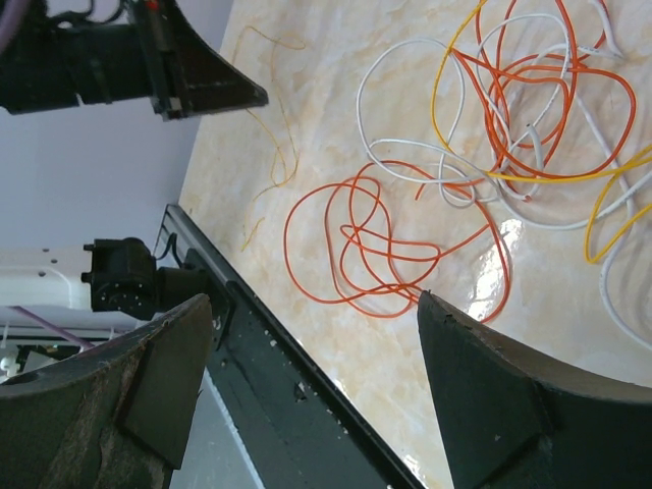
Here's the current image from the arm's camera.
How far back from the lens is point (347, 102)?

373 millimetres

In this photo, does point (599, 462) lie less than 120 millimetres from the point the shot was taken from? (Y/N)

Y

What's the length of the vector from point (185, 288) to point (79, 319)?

407 millimetres

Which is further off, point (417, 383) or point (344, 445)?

point (344, 445)

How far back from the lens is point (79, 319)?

780 millimetres

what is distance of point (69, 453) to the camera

63 millimetres

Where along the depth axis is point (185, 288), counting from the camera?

522 millimetres

